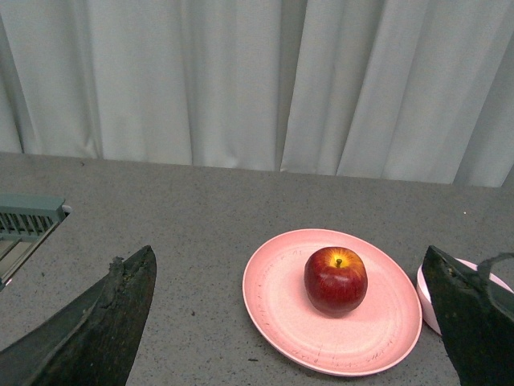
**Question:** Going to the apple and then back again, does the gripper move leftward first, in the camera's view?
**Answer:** no

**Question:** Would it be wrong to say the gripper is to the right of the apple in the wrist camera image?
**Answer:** yes

